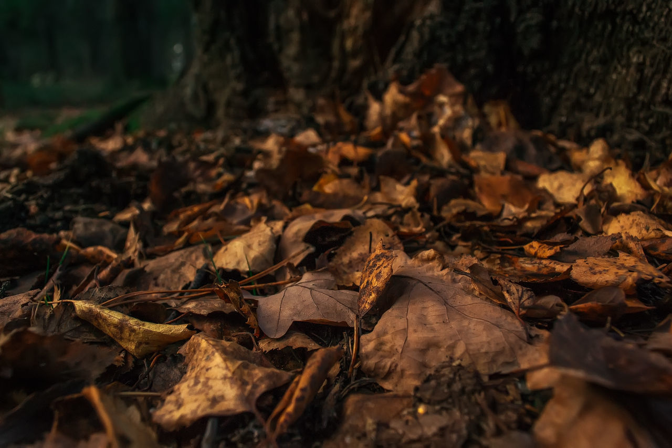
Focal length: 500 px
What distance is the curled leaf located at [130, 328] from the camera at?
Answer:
11.6 in.
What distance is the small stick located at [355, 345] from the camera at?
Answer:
11.1 in.
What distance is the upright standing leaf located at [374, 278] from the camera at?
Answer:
11.6 in.
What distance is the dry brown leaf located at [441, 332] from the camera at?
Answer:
10.6 in.
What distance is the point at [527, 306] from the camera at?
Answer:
10.7 in.
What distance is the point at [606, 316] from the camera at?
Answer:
10.3 in.
